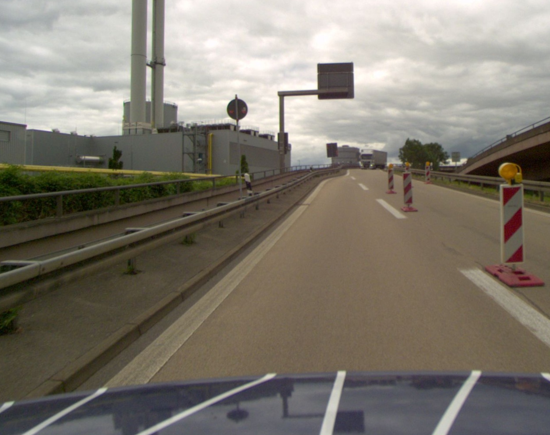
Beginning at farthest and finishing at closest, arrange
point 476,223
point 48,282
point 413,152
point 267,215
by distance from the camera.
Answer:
point 413,152, point 267,215, point 476,223, point 48,282

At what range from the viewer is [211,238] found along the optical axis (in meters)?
9.32

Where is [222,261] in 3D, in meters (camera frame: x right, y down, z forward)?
(-0.83, 0.74, 7.38)

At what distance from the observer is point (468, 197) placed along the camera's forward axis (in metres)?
17.1

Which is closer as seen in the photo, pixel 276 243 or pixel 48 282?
pixel 48 282

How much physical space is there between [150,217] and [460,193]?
52.8ft

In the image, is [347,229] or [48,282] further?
[347,229]

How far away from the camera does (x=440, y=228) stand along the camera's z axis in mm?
9669

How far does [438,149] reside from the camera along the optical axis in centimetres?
7276

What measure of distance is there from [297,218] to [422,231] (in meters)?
4.78

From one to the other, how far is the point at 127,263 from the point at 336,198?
14.6 metres

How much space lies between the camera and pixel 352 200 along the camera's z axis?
17943 millimetres

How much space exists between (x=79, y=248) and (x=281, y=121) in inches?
966

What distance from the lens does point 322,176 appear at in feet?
125

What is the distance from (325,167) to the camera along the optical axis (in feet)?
142

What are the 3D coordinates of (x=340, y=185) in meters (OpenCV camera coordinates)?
(4.74, -2.19, 27.26)

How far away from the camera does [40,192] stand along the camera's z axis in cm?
1057

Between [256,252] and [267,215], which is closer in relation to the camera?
[256,252]

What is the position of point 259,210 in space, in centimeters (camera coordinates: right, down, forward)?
(-39, -26, 1376)

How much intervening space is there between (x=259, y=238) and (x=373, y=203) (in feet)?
27.6

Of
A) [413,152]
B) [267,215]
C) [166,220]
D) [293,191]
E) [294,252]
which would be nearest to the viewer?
[294,252]

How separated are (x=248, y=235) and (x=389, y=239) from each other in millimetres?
3346

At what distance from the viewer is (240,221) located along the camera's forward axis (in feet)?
38.8
